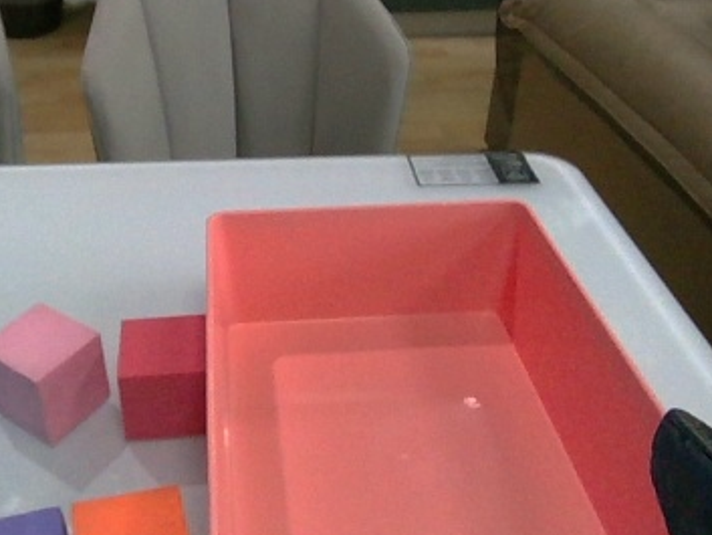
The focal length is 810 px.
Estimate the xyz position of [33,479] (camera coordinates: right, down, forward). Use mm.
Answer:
(-215, 142, 517)

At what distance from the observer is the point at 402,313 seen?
68.0cm

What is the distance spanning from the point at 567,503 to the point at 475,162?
1.656ft

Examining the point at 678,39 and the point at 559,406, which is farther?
the point at 678,39

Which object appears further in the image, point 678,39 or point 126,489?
point 678,39

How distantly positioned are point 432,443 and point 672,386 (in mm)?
202

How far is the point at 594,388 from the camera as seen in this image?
0.53m

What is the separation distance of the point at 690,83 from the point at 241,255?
36.12 inches

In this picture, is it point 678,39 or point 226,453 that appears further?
point 678,39

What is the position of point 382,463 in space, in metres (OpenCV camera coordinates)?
(0.016, 0.131, 0.547)

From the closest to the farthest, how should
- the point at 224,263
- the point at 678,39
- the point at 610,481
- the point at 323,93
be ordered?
the point at 610,481
the point at 224,263
the point at 323,93
the point at 678,39

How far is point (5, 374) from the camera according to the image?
0.52m

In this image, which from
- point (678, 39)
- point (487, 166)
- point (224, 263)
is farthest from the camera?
point (678, 39)

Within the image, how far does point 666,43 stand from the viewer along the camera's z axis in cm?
139.6

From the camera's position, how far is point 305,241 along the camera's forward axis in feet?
2.05

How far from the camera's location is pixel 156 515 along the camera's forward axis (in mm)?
424

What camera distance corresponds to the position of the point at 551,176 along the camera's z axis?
933mm

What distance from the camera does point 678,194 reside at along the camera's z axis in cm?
122.8

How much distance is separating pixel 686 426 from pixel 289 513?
1.425ft

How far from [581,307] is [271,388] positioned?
0.23m

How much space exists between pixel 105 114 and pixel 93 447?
55.3 cm

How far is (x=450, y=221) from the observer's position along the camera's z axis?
63.4 cm

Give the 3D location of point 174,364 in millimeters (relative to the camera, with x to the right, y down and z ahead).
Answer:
(-121, 64, 526)
